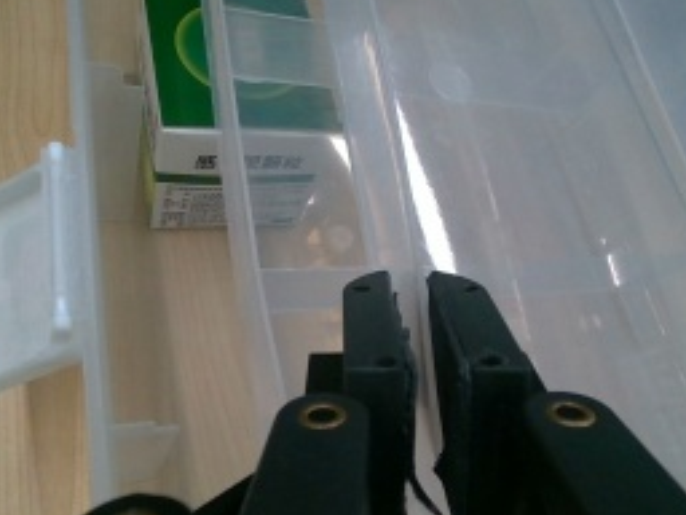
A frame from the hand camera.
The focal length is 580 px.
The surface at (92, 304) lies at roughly 17 centimetres from the camera.
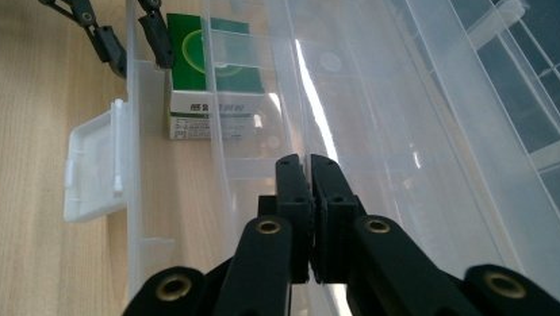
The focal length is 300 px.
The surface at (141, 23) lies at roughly 22 centimetres from the camera.
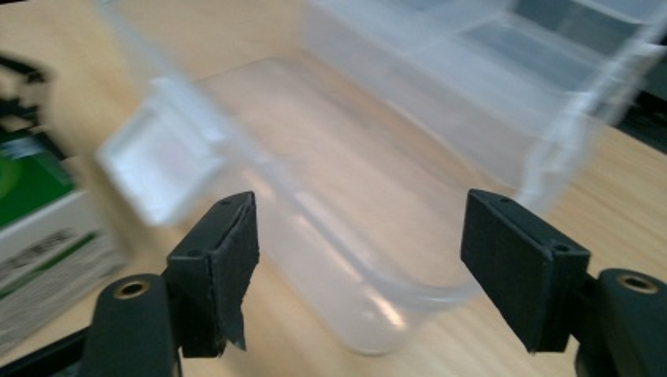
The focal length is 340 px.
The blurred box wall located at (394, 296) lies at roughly 23 centimetres from the camera.
